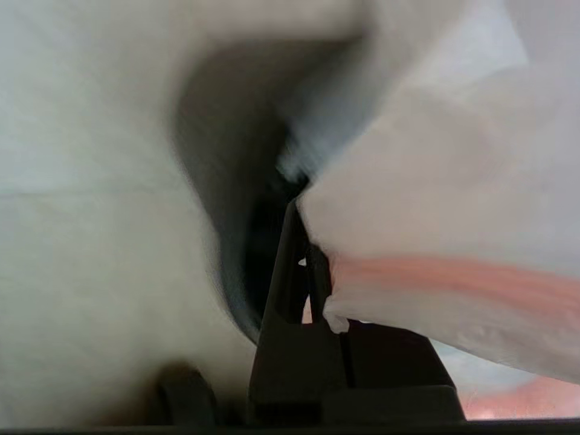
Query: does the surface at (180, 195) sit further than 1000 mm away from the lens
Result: no
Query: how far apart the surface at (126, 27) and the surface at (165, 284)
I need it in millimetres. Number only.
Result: 307
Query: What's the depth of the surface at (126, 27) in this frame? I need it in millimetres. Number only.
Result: 365
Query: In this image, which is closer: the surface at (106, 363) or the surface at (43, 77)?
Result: surface at (43, 77)
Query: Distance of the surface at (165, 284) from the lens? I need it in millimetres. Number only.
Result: 515
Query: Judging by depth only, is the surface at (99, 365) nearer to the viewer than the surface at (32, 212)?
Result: no
